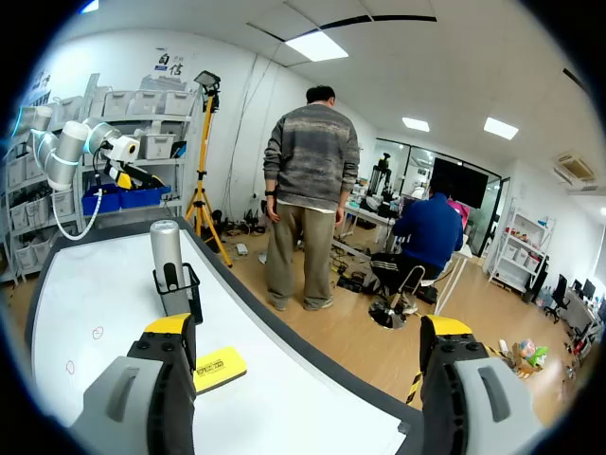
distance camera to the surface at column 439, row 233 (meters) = 1.125
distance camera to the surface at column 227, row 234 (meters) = 2.545
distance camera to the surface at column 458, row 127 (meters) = 2.687
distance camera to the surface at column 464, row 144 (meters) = 3.339
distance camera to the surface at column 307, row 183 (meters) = 1.121
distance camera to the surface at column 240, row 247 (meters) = 2.165
